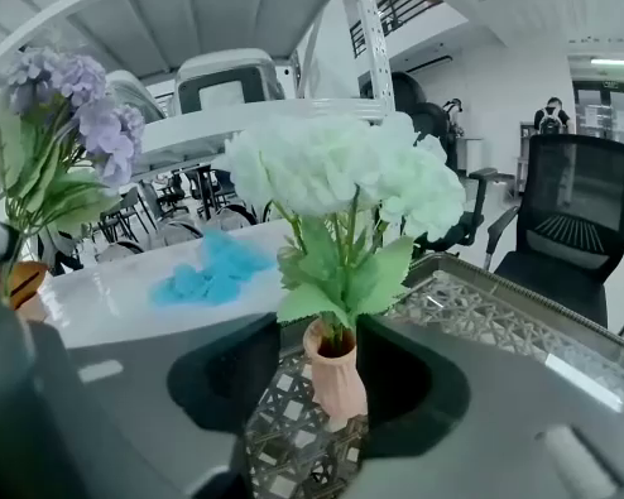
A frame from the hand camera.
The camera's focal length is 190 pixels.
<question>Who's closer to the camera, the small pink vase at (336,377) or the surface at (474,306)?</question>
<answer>The small pink vase at (336,377) is in front.</answer>
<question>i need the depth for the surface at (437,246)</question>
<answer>I'd say 0.800m.</answer>
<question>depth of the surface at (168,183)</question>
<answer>Maybe 3.146m.</answer>
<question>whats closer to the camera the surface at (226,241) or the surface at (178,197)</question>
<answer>Pretty sure it's the surface at (226,241).</answer>
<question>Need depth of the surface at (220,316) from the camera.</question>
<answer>0.408m from the camera.</answer>
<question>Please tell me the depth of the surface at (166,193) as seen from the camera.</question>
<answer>It's roughly 3.181m from the lens.</answer>
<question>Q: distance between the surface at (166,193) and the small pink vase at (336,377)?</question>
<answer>Around 4.371m.</answer>
